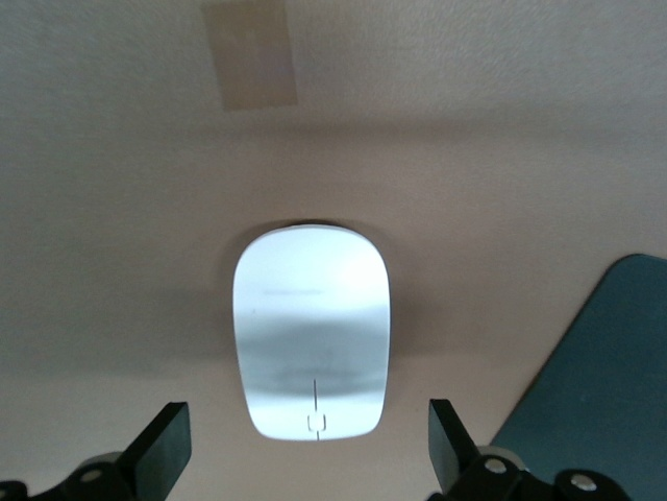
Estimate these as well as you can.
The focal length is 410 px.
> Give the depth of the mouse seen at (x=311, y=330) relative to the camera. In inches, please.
~6.3 inches
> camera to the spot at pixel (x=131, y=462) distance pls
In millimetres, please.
~114 millimetres
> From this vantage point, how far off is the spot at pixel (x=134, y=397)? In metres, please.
~0.191 metres
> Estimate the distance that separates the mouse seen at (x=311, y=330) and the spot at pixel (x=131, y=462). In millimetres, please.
~72 millimetres
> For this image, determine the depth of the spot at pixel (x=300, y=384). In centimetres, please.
~17.0 centimetres
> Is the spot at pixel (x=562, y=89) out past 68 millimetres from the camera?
yep
